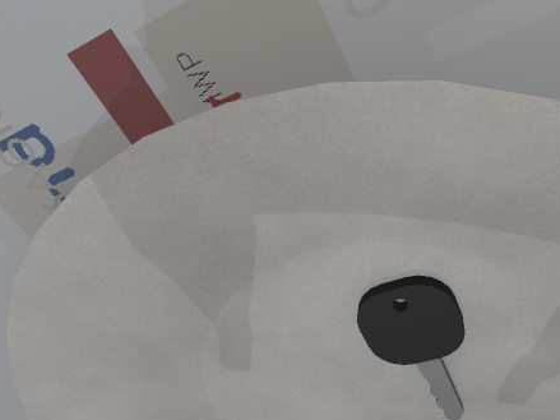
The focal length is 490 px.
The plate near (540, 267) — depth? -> Around 4.1 in
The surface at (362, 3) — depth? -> Around 3.7 in
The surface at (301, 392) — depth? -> Around 5.7 in
